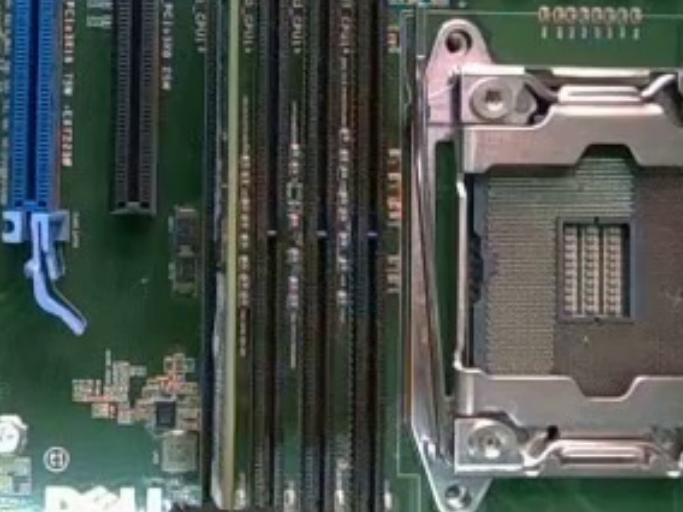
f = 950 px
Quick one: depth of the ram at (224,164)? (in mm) 194
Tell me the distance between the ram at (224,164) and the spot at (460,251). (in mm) 51
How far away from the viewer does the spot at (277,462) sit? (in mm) 199
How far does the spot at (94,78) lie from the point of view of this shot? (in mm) 191
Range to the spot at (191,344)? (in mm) 197
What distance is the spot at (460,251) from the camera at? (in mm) 200
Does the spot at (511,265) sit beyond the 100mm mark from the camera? Yes.
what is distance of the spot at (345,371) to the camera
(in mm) 201
